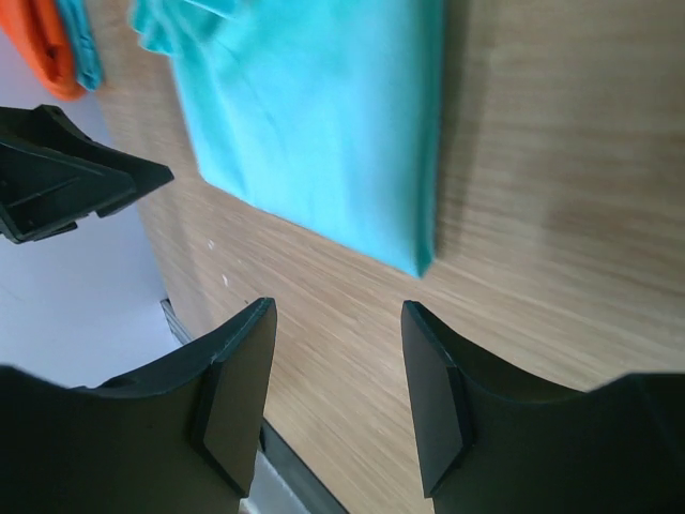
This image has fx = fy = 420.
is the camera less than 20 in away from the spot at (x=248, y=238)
yes

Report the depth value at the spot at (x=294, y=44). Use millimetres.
180 mm

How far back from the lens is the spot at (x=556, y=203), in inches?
6 in

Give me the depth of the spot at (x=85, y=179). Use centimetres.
29 cm

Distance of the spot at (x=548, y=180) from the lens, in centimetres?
14 cm

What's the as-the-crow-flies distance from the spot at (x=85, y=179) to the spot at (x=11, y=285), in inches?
22 in

